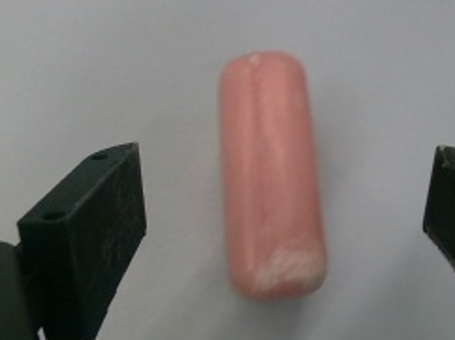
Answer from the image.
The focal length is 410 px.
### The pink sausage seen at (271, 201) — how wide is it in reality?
about 2.8 cm

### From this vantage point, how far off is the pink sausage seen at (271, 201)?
about 11.9 cm

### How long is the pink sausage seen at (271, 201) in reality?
about 7.7 cm

